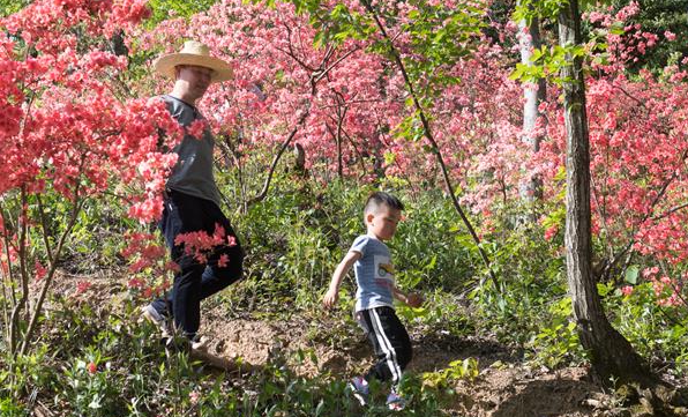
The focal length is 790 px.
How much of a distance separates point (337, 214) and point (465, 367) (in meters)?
2.65

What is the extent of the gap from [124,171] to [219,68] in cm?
113

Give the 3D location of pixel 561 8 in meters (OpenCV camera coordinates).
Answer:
(1.28, -1.18, 4.69)

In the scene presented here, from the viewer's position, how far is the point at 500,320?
5490mm

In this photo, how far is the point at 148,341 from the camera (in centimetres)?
408

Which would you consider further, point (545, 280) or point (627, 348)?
point (545, 280)

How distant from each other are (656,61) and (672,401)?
48.6ft

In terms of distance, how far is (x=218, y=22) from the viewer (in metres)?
8.17

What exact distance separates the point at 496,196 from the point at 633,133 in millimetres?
1957

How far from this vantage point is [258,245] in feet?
21.3

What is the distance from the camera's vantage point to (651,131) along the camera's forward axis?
6.37 meters

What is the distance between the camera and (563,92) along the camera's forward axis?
4.80 m

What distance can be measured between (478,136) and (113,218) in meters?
4.40

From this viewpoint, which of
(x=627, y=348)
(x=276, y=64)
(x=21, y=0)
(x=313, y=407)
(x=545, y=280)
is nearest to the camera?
(x=313, y=407)

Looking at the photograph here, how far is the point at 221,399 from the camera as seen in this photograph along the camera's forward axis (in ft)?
12.2

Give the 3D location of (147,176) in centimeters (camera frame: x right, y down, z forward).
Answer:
(-79, -13, 314)

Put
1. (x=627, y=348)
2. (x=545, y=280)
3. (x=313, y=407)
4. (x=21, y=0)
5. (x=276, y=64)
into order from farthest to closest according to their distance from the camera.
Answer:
(x=21, y=0), (x=276, y=64), (x=545, y=280), (x=627, y=348), (x=313, y=407)

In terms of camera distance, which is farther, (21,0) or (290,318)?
(21,0)

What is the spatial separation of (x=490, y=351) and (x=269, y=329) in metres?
1.43

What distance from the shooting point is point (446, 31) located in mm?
5886

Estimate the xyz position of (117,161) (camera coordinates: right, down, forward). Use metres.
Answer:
(-0.99, -0.21, 3.39)

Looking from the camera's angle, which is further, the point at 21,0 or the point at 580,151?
the point at 21,0

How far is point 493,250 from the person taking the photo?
19.0 feet
